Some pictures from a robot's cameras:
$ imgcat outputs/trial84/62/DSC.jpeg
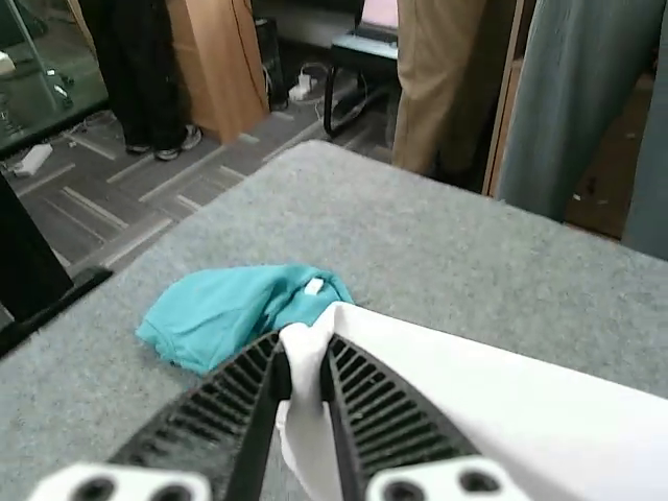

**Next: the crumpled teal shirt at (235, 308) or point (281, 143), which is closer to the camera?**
The crumpled teal shirt at (235, 308)

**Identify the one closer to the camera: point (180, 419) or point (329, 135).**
Point (180, 419)

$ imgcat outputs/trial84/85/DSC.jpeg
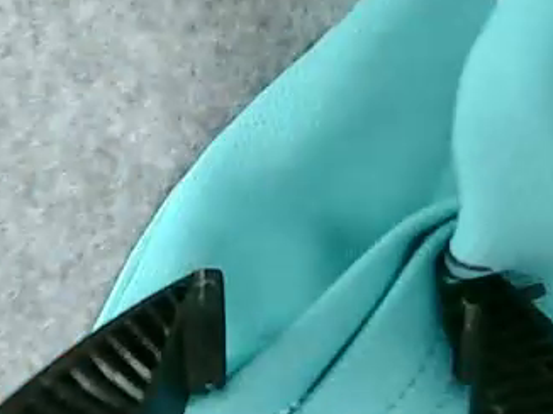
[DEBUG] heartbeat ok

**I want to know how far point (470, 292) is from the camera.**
Roughly 0.4 ft

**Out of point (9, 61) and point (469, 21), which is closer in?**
Point (469, 21)

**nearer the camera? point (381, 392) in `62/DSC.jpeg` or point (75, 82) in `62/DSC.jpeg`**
Point (381, 392) in `62/DSC.jpeg`

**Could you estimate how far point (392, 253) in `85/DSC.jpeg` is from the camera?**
Roughly 0.4 ft

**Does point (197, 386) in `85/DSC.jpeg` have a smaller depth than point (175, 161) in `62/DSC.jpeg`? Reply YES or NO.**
YES

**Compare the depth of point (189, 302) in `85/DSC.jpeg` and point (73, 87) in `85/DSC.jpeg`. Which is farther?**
Point (73, 87) in `85/DSC.jpeg`

